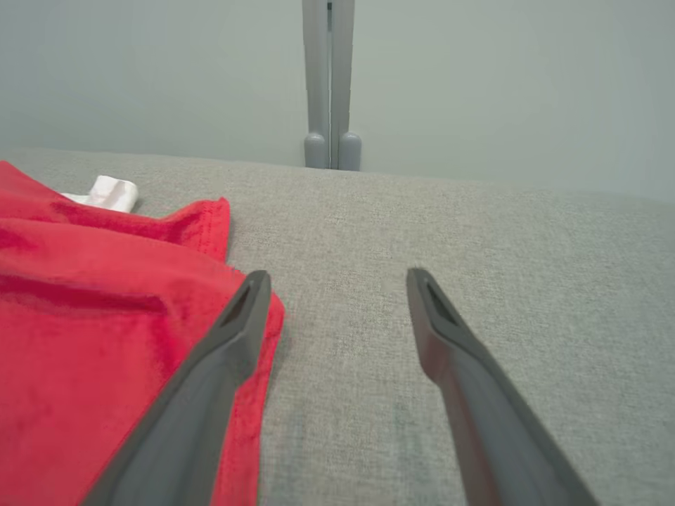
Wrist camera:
Of the two, the point at x=605, y=414 and the point at x=175, y=222, which is closest to the camera? Return JSON. Answer: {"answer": "point at x=605, y=414"}
Tell me whether the point at x=379, y=36 is closer to the camera than the point at x=335, y=277. Return JSON. Answer: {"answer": false}
How far away does the point at x=229, y=93 sit from the point where this was shot? (in centimeters) Return JSON. Answer: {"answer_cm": 56.4}
